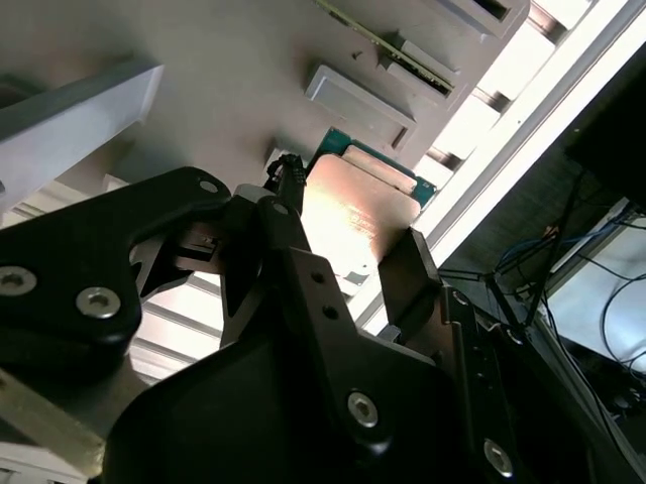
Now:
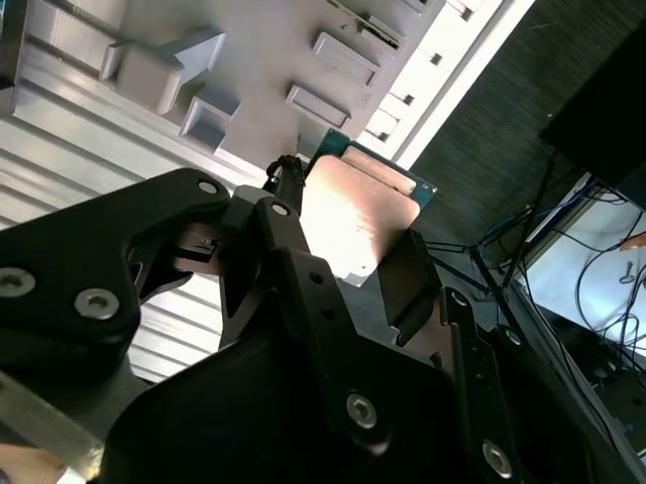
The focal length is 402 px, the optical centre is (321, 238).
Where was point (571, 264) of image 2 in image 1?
[598, 293]
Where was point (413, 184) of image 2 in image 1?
moved
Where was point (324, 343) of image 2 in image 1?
on the gripper
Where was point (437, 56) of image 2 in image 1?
[501, 98]
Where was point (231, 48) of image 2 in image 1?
[172, 89]
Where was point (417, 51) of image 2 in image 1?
[473, 93]
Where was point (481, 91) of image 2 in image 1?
hidden
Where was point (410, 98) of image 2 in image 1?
[456, 160]
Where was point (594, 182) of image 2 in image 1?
[632, 209]
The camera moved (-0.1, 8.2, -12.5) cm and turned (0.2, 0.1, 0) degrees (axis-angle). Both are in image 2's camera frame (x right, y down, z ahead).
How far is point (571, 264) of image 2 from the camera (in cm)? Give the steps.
Same point in image 1: (598, 293)
Lens distortion: small
Corrected for the turn = (598, 293) rotated by (-0.2, -0.1, 0) degrees = (597, 294)
Parallax in y = 294 - 264 = 30 px
Pixels from centre = 294 - 238 = 56 px
Depth = (focal length * move down - pixels from centre * move ahead) / parallax = (402 * 8.2 - 56 * (-12.5)) / 30 = (3296.4 - (-700)) / 30 = 3996.4 / 30 = 133.2 cm
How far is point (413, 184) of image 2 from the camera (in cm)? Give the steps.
Same point in image 1: it moved, so can't triangulate
Depth: about 14.4 cm
